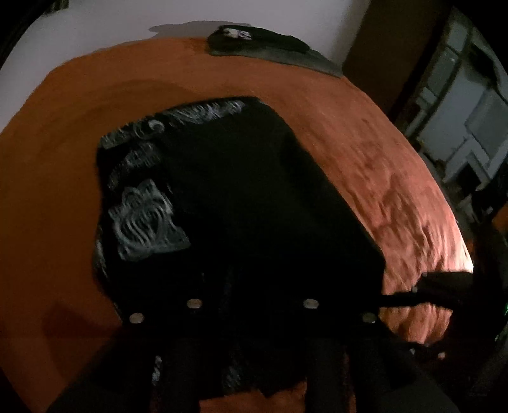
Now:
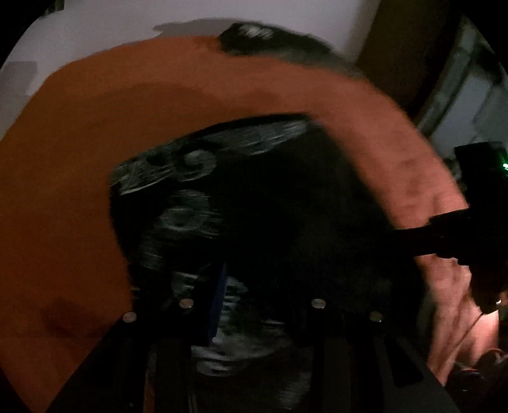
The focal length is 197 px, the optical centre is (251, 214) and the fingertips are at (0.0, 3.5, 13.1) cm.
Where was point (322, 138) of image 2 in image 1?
[265, 115]
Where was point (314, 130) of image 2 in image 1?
[257, 109]
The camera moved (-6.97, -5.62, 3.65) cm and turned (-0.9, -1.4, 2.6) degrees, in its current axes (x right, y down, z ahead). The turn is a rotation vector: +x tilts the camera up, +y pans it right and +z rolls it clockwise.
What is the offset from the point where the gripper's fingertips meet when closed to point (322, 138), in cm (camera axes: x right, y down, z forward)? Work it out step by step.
Match in image 1: (265, 115)
Lens distortion: too large to triangulate
Depth by eye ≈ 21.3 cm
Right of the camera ≈ 8.5 cm
Down from the camera ≈ -9.2 cm
From the fingertips = (right, down, depth) - fingertips = (8.5, -9.2, 21.3) - (0.0, 3.5, 13.1) = (8.5, -12.7, 8.2) cm
If I closed now, would that point be between the fingertips? no
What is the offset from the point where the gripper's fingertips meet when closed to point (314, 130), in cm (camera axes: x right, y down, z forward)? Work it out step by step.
Match in image 1: (257, 109)
Lens distortion: too large to triangulate
Depth by eye ≈ 21.5 cm
Right of the camera ≈ 7.6 cm
Down from the camera ≈ -10.2 cm
From the fingertips = (right, down, depth) - fingertips = (7.6, -10.2, 21.5) - (0.0, 3.5, 13.1) = (7.6, -13.7, 8.4) cm
If I closed now, would that point be between the fingertips? no
